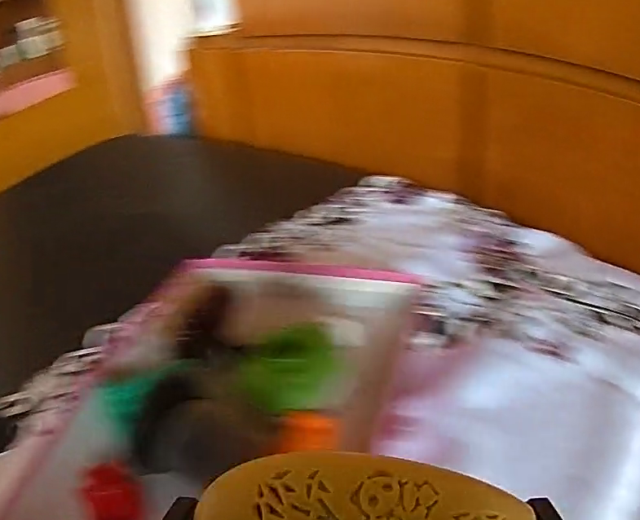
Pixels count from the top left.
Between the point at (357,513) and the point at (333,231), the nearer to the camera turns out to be the point at (357,513).
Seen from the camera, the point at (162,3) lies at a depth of 170.2 centimeters.
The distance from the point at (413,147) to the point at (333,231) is 17.8 centimeters.
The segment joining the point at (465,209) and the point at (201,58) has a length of 56.1 centimeters.
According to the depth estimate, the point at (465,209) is 49.4 centimeters from the camera.
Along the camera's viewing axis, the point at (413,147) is 58.1 centimeters out.
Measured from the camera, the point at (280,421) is 25.4 centimeters away.
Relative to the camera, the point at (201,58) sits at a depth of 81.0 centimeters.
